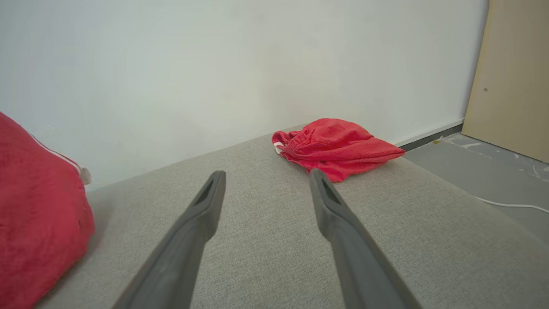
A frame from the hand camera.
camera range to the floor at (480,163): 759 millimeters
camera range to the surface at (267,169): 354 millimeters
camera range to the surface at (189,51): 544 millimeters
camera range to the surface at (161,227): 277 millimeters
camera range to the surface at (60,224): 228 millimeters
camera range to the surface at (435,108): 858 millimeters
